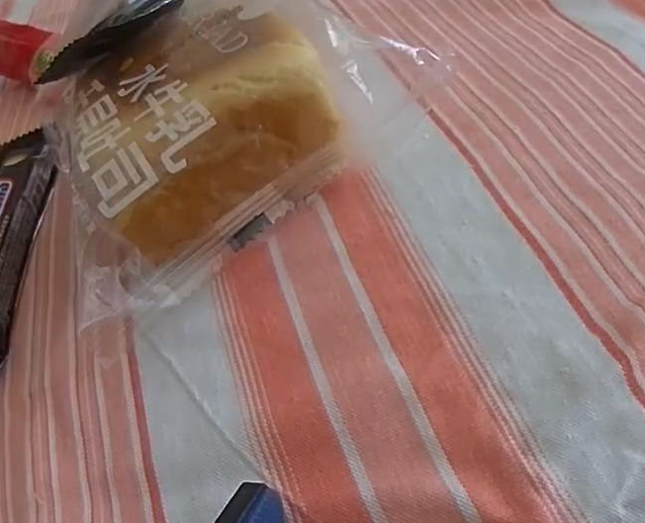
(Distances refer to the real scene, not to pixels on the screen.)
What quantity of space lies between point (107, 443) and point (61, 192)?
4.65 inches

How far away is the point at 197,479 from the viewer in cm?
13.2

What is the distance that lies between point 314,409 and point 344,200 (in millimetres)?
69

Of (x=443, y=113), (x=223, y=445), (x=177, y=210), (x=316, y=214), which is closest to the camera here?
(x=223, y=445)

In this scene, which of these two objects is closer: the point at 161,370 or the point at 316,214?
the point at 161,370

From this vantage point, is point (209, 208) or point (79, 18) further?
point (79, 18)

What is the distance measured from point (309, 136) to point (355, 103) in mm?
55

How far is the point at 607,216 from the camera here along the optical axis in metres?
0.156

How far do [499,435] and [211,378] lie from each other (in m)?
0.072

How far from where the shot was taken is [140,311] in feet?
0.562

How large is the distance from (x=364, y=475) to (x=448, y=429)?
0.021 metres

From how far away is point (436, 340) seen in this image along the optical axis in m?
0.142

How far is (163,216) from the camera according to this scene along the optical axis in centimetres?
15.8

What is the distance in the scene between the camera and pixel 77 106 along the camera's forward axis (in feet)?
0.568

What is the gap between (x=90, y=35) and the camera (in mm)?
186

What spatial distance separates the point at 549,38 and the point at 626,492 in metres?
0.187

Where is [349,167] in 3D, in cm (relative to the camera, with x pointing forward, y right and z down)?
(19.2, 0.8, -2.9)

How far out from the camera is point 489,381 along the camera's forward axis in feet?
0.431

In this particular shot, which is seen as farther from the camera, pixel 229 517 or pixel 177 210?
pixel 177 210

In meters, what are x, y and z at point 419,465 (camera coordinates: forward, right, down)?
(0.122, 0.019, 0.043)

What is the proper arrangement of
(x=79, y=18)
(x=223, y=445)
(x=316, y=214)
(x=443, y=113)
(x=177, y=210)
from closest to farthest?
(x=223, y=445), (x=177, y=210), (x=316, y=214), (x=443, y=113), (x=79, y=18)

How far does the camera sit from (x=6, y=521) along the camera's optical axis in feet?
0.449

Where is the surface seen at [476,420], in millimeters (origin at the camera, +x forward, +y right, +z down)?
(125, 33, 34)
